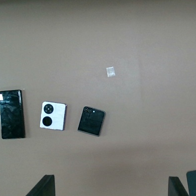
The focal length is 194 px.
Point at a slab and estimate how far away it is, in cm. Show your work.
Pixel: (12, 114)
Opposite edges: (9, 90), (13, 138)
Apparent size = sqrt((13 - 9)^2 + (138 - 90)^2) = 48 px
Actual size: about 15.5 cm
Depth = focal length * actual size / apparent size = 194 * 15.5 / 48 = 62.6 cm
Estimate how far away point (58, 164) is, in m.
0.628
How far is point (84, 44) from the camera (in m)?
0.615
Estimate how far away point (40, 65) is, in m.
0.620
